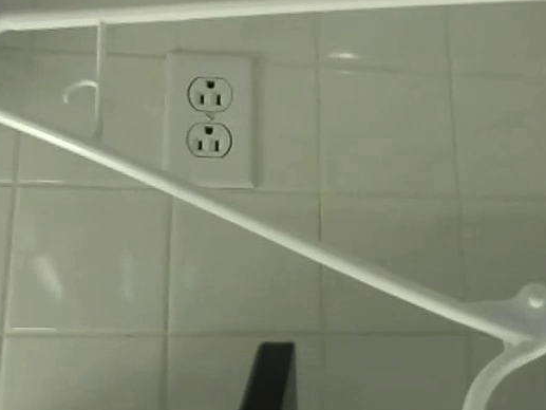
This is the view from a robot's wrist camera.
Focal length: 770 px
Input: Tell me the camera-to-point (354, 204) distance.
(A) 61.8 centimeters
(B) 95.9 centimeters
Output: (A)
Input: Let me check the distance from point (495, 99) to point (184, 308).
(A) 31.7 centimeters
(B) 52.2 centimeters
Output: (A)
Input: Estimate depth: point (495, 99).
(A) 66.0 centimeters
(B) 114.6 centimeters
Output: (A)
